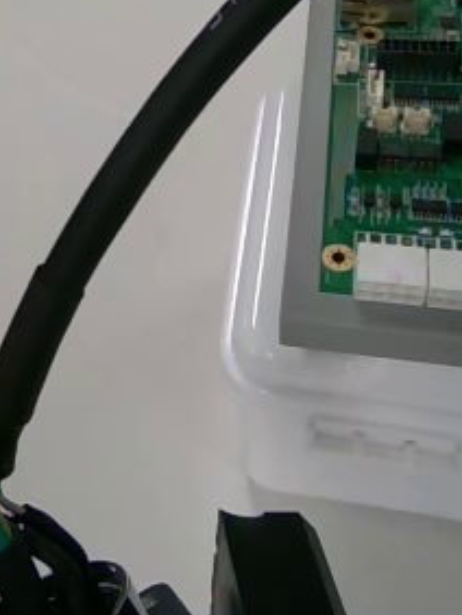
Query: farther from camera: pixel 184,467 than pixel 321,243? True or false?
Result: true
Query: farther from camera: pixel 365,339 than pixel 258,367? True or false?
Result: false
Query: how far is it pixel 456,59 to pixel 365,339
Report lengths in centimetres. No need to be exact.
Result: 11 cm
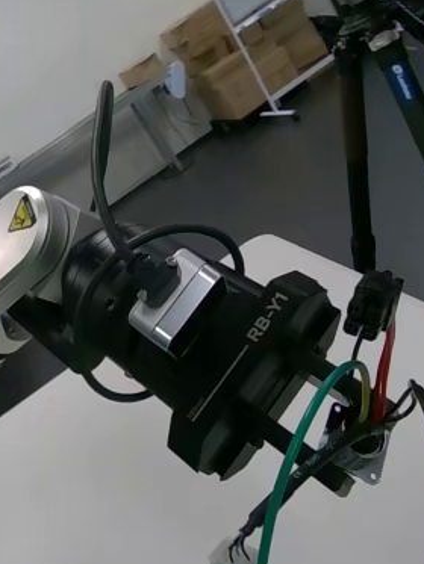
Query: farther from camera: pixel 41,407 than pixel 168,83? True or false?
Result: false
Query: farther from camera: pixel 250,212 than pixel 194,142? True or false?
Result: false
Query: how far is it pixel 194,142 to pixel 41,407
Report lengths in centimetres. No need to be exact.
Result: 478 cm
